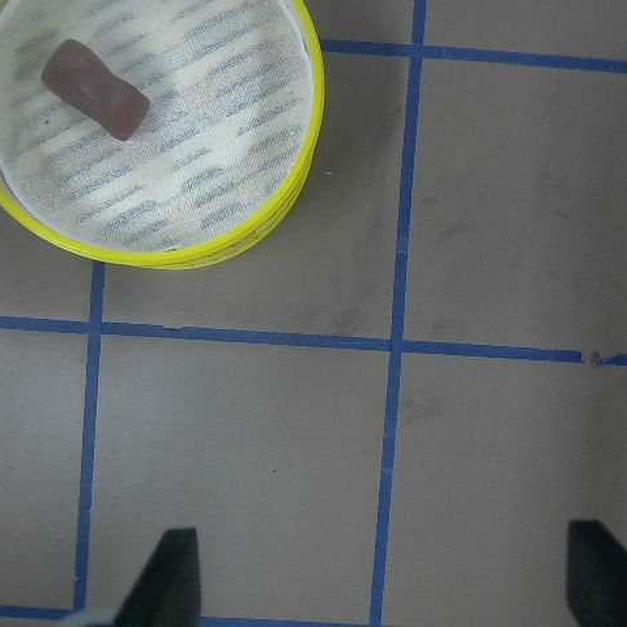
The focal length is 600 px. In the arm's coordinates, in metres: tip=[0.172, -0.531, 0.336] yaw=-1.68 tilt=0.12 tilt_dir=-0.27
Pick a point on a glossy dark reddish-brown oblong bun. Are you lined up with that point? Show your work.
Glossy dark reddish-brown oblong bun: pixel (76, 75)
Where the gripper would land: (342, 393)
Error right in the picture ≈ -0.162 m
Error up in the picture ≈ 0.209 m
Picture right, in the arm's axes = (cos(yaw), sin(yaw)) = (cos(-1.68), sin(-1.68)) = (-0.109, -0.994)
Picture up, in the arm's axes = (-sin(yaw), cos(yaw)) = (0.994, -0.109)
Move = error right · picture right + error up · picture up = -0.162 · (-0.109, -0.994) + 0.209 · (0.994, -0.109) = (0.225, 0.138) m
New position = tip + move = (0.172, -0.531) + (0.225, 0.138) = (0.397, -0.393) m
Length of the move = √(0.225² + 0.138²) = 0.264 m
Lined up (within 0.02 m)? 0.264 ≥ 0.02, so no
